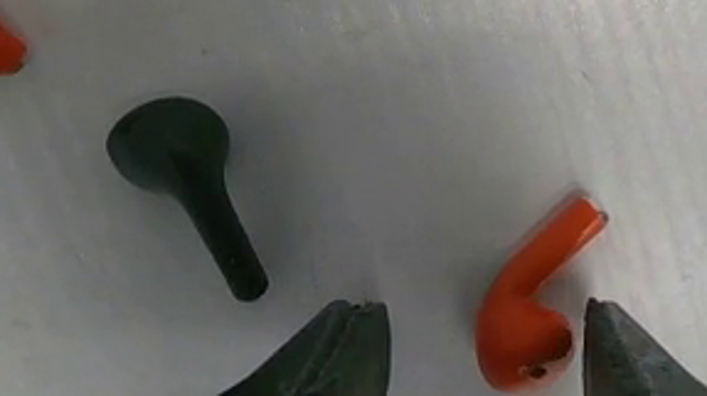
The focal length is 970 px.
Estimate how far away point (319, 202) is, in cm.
14.7
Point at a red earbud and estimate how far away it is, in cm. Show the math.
Pixel: (523, 340)
Edge pixels: (510, 392), (557, 212)
Apparent size = √((557 - 510)² + (392 - 212)²) = 186 px
Actual size ≈ 2.9 cm
Distance from the camera = focal length · actual size / apparent size = 970 · 2.9 / 186 = 15.1 cm
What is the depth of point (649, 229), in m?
0.153
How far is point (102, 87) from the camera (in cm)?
13.9
